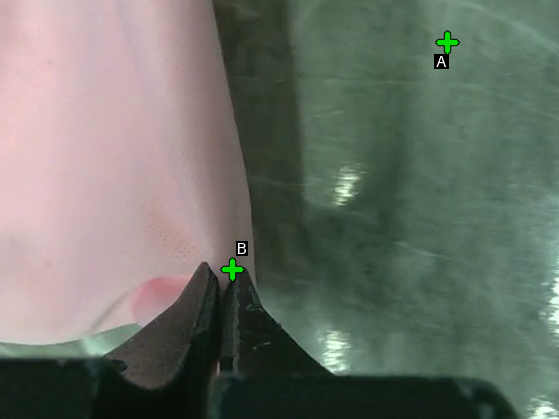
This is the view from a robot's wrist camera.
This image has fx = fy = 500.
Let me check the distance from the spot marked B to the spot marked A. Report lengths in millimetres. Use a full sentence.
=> The straight-line distance between the spot marked B and the spot marked A is 92 mm.
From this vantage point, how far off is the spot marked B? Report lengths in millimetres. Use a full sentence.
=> The z-distance from the camera to the spot marked B is 139 mm.
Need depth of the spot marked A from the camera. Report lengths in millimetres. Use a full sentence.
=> The estimated depth of the spot marked A from the camera is 149 mm.
